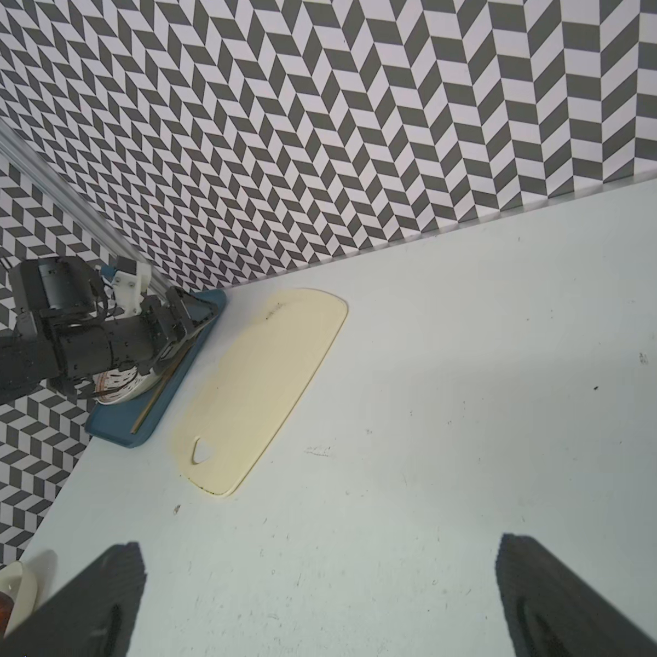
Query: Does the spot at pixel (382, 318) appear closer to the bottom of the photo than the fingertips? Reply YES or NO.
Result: NO.
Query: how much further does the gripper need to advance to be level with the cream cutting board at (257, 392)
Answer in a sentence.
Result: The axial distance from the jaws to the cream cutting board at (257, 392) is 31.4 cm.
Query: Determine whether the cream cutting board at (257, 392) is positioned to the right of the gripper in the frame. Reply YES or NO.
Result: NO.
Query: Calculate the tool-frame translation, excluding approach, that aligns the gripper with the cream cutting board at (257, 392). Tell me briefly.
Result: Go 3.0 cm to the left and 17.2 cm down.
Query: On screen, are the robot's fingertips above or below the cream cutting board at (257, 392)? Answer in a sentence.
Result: In the shot, the robot's fingertips are below the cream cutting board at (257, 392).
